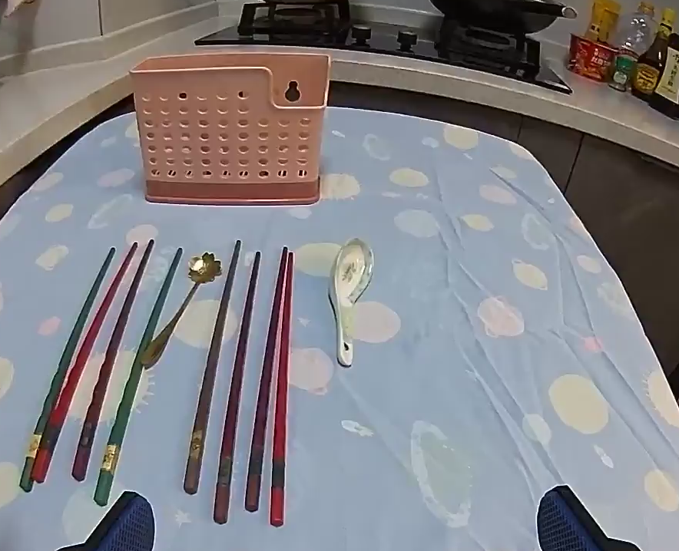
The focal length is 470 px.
- From where this photo was taken, how far away is the spot at (44, 259)?
A: 16 centimeters
B: 25 centimeters
C: 39 centimeters
- C: 39 centimeters
- The pink perforated utensil holder at (230, 131) is further than the gold flower-headed spoon at (176, 316) by how much?
A: 8 centimeters
B: 35 centimeters
C: 14 centimeters
D: 22 centimeters
- A: 8 centimeters
- depth check: the white ceramic spoon at (351, 298) vs the spot at (295, 213), which is farther
A: the spot at (295, 213)
B: the white ceramic spoon at (351, 298)
- A: the spot at (295, 213)
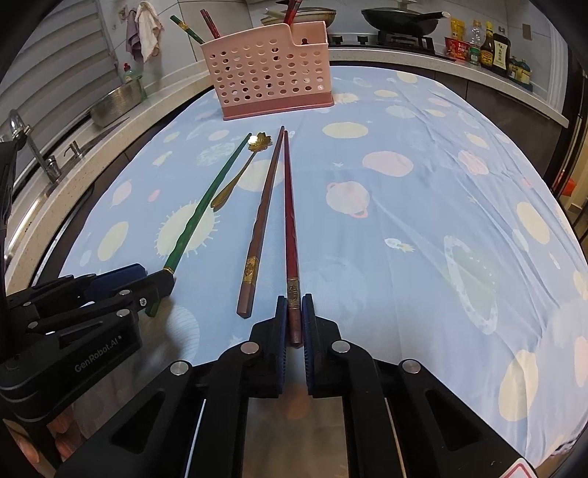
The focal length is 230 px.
- From where this photo was taken, how far away is the gold flower spoon at (241, 173)?
A: 34 centimeters
B: 13 centimeters
C: 21 centimeters
D: 8 centimeters
- C: 21 centimeters
- depth check: the pink utensil holder at (270, 72) vs the red chopstick at (289, 221), which is farther
A: the pink utensil holder
B: the red chopstick
- A: the pink utensil holder
